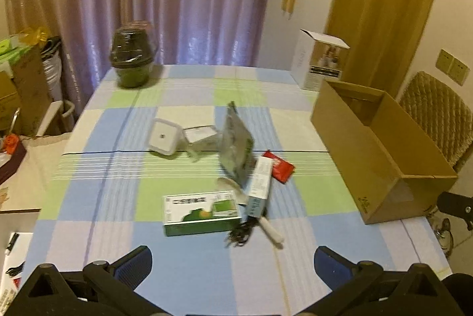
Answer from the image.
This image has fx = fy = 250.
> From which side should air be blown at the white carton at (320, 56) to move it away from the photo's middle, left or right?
left
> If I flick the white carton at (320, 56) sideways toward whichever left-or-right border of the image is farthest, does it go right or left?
left
